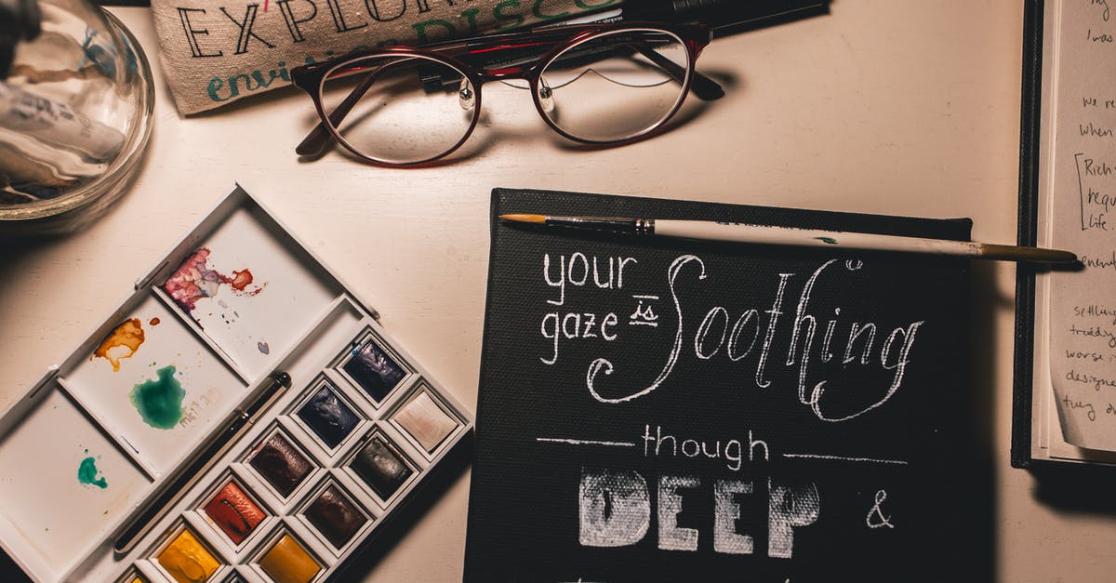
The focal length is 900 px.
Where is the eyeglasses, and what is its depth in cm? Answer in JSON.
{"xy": [531, 59], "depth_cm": 28.7}
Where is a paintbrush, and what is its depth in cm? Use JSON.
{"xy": [794, 237], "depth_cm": 27.0}
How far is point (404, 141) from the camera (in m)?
0.291
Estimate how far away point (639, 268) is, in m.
0.271
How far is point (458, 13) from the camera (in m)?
0.281
